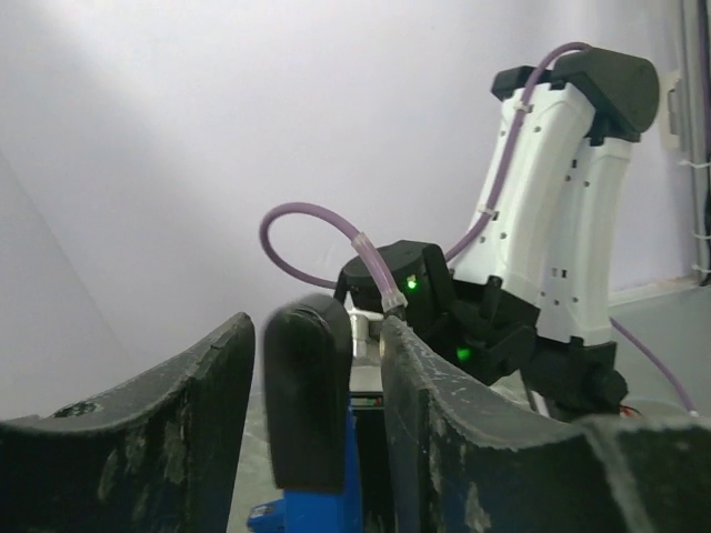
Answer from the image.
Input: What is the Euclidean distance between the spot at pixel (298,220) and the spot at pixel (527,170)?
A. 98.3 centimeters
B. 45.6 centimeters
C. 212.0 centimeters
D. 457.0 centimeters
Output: B. 45.6 centimeters
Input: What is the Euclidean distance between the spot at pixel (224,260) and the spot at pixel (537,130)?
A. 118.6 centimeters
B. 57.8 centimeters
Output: B. 57.8 centimeters
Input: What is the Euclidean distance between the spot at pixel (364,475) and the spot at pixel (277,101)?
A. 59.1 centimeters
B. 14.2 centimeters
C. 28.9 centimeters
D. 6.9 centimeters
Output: A. 59.1 centimeters
